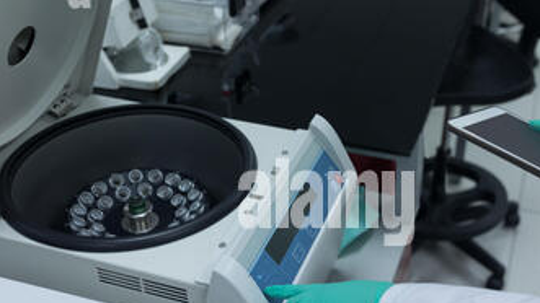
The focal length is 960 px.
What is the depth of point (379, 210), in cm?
148.5
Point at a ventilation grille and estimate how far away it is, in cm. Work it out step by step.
Position in the image: (142, 285)
Edges: (97, 274), (188, 298)
Size in the image = sqrt((188 - 97)^2 + (298 - 274)^2) = 94 px
Physical size: about 11.1 cm
Distance from the camera = focal length * physical size / size in the image = 960 * 11.1 / 94 = 113.4 cm
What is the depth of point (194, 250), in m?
1.130
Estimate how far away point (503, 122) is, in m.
1.429
